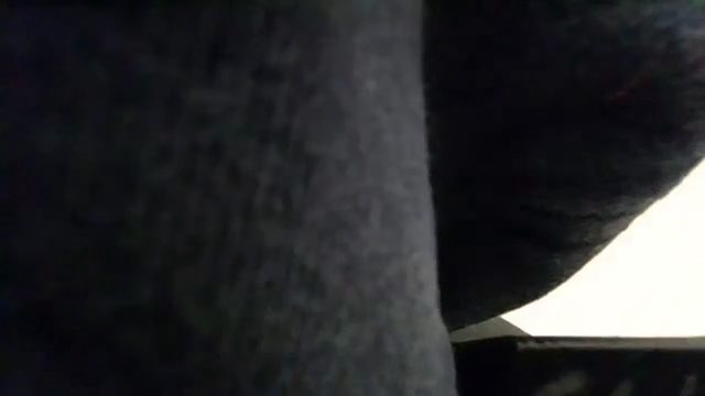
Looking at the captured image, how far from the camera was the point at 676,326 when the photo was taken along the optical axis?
0.842ft

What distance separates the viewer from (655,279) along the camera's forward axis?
290 mm

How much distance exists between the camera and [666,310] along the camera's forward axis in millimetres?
268

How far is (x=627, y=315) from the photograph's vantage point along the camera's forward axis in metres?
0.270

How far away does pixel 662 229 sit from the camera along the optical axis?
1.080ft

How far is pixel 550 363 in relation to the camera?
0.118 feet

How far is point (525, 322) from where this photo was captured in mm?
276

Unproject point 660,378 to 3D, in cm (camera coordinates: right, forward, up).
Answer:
(3.2, 3.7, -1.9)

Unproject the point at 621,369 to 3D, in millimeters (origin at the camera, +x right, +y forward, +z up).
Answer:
(27, 36, -17)

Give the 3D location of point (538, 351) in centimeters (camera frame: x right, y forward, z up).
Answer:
(1.9, 3.6, -1.5)

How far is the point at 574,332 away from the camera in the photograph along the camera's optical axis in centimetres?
26.6

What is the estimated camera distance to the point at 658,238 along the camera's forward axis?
0.322 metres
